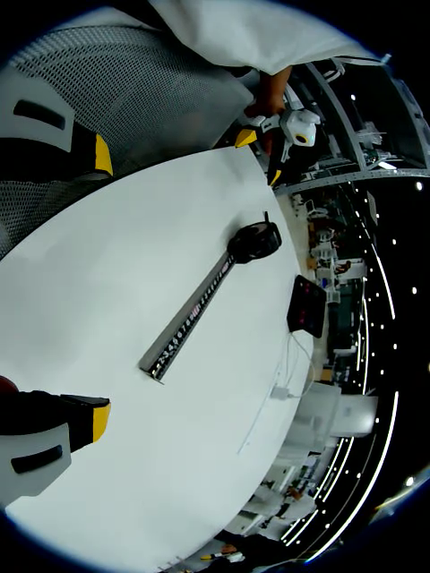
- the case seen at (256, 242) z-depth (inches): 12.1
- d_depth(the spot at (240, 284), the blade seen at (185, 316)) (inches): 4.0
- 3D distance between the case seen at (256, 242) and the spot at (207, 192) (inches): 4.7
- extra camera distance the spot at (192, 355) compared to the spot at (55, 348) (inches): 4.6
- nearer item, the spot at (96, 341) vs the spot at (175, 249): spot at (96, 341)
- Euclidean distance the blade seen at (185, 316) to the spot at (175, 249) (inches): 3.3
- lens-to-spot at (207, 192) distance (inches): 11.4
